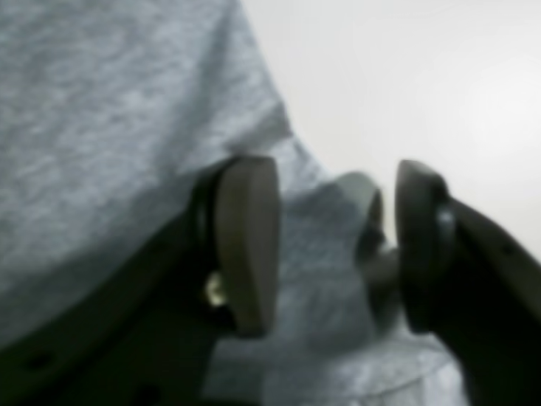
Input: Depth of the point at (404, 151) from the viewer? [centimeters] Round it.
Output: 12 cm
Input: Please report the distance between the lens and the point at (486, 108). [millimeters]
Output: 115 mm
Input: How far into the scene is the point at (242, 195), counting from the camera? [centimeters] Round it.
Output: 8 cm
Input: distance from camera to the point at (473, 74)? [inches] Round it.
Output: 4 in
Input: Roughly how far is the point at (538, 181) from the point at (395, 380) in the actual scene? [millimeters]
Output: 76 mm
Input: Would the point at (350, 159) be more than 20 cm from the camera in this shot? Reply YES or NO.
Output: NO
